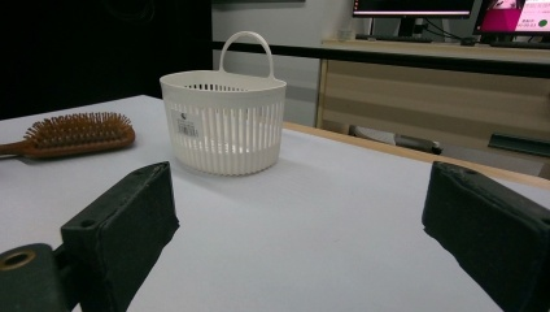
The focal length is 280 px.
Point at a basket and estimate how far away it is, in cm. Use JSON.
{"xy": [223, 107], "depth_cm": 29.0}
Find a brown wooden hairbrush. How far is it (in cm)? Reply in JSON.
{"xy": [77, 133], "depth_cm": 38.3}
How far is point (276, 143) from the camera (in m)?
0.348
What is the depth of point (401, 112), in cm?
134.8
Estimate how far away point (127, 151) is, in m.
0.388
